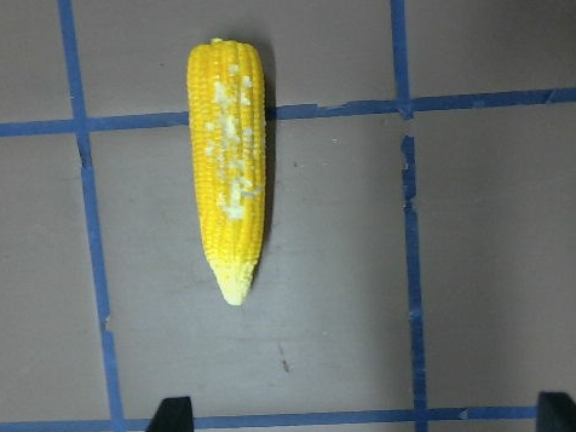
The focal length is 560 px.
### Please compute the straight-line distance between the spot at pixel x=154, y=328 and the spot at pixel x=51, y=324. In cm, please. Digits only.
8.1

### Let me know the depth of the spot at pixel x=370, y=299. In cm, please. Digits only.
42.4

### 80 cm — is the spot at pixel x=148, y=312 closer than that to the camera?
Yes.

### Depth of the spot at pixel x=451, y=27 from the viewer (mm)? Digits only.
387

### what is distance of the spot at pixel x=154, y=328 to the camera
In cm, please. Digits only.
44.4

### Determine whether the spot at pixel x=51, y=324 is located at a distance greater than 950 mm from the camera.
No.

